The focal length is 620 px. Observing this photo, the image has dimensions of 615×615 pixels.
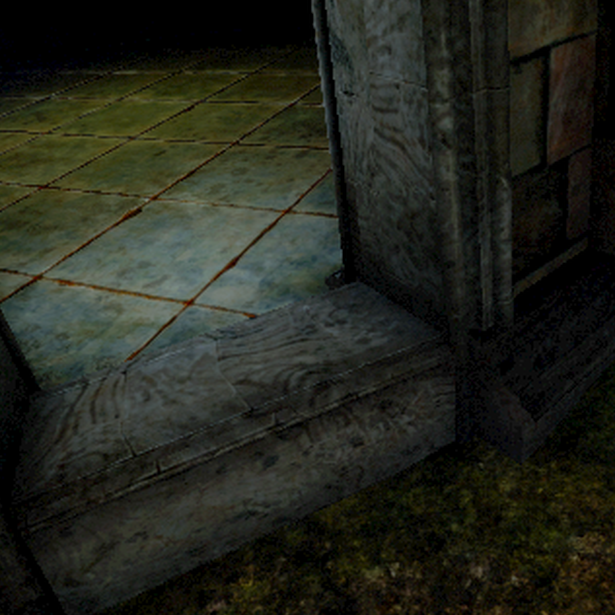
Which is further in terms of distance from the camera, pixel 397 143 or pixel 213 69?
pixel 213 69

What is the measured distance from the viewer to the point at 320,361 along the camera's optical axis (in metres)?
2.42

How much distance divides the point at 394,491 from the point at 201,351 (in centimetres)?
96

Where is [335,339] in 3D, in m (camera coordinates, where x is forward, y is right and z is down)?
(2.51, 0.12, 0.13)

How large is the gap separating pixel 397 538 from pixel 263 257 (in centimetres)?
189

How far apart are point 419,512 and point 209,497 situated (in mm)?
801

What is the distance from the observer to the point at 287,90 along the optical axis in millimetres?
6704

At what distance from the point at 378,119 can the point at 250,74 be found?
5.74m

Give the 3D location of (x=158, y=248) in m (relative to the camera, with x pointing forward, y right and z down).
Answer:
(3.99, -0.92, -0.38)

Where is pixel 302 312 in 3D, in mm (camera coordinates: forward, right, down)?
(2708, -13, 19)

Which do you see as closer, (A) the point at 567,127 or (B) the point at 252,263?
(A) the point at 567,127

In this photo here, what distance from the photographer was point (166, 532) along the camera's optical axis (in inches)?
87.6

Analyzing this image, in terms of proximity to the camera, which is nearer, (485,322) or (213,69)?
(485,322)

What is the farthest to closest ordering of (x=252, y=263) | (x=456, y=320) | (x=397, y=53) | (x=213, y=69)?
(x=213, y=69) → (x=252, y=263) → (x=456, y=320) → (x=397, y=53)

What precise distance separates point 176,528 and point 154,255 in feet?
6.76

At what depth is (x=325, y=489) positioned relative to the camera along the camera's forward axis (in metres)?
2.45

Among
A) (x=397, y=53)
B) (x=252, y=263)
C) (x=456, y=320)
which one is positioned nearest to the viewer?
(x=397, y=53)

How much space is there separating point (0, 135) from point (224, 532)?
5.74 meters

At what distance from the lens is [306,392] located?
2.28 metres

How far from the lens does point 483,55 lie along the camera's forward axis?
6.17ft

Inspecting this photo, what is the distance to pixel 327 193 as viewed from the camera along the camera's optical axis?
14.2ft

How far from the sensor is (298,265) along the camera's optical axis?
3.57 m

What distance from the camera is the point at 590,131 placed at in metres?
2.48
